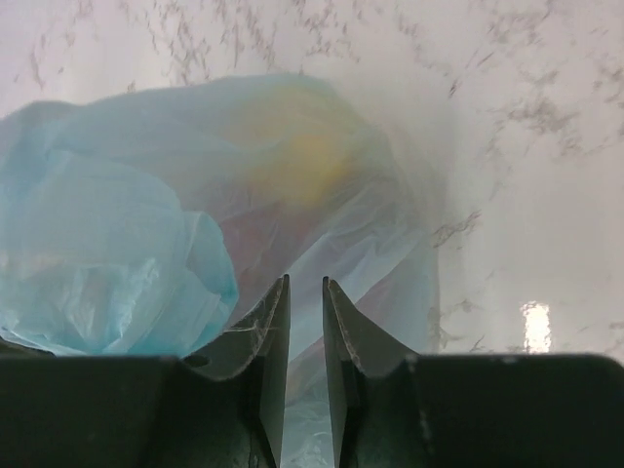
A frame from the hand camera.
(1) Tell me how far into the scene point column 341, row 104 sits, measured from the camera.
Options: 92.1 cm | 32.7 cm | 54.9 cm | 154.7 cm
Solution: 32.7 cm
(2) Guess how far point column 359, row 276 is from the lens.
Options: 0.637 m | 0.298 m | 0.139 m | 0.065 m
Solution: 0.298 m
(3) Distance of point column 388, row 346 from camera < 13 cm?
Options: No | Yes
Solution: Yes
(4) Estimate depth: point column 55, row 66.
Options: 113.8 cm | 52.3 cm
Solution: 52.3 cm
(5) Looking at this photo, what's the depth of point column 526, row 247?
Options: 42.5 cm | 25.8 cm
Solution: 25.8 cm
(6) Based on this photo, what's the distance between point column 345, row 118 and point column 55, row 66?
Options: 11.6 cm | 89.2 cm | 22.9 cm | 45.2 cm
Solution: 45.2 cm
